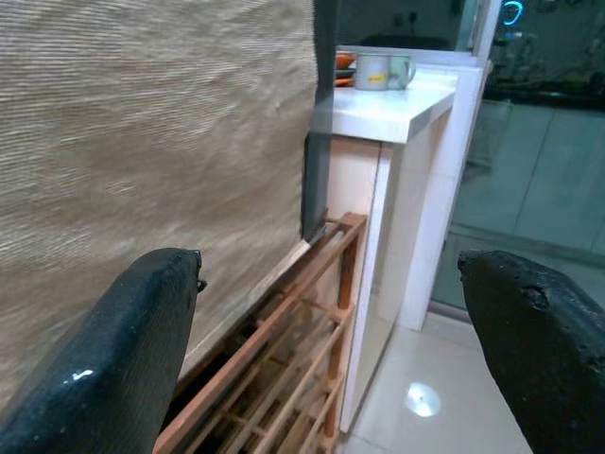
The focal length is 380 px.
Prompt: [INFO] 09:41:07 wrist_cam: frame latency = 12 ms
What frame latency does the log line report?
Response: 12 ms

Prompt: does the cloth seen at (152, 142) sit closer to the lens than pixel (125, 282) does
Response: no

Prompt: Depth-wise, how much farther is pixel (352, 398) than pixel (561, 319) in inches?
Response: 29.0 inches

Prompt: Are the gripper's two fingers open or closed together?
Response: Open, spread apart.

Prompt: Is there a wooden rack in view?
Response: Yes, there is.

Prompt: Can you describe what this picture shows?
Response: Two dark gripper fingers frame an indoor view of a large tan textured sheet beside a slatted wooden rack, with mugs on a white counter and a shiny tiled floor beyond.

Prompt: If I'm looking through this camera, how far away is pixel (74, 137) in inches?
Response: 6.6 inches

